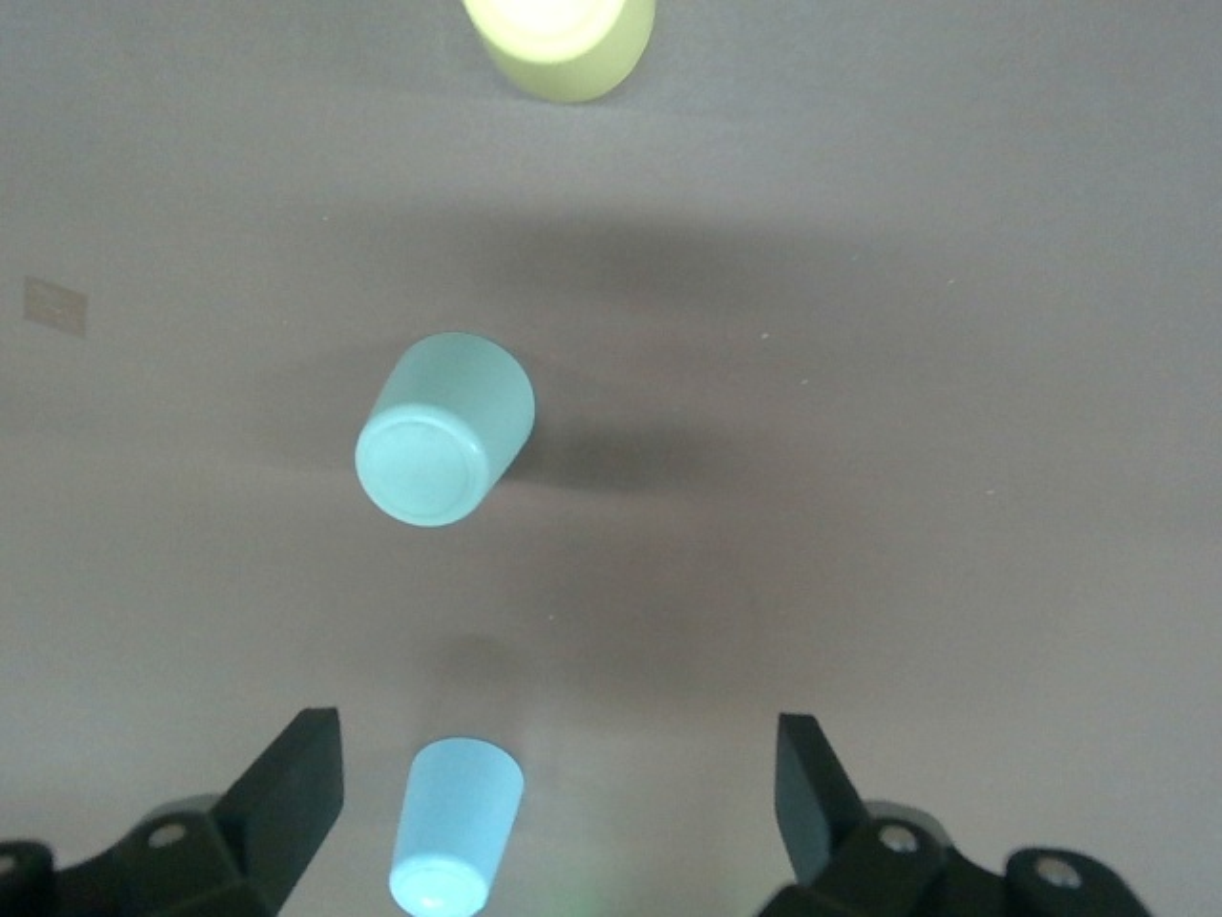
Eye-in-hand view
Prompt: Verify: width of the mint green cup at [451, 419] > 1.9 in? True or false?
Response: True.

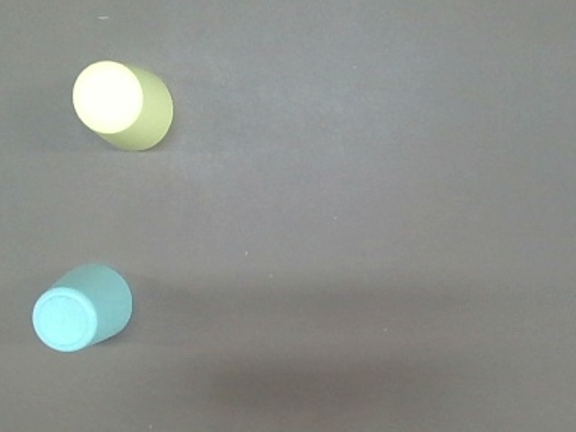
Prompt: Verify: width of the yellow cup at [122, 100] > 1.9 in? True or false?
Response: True.

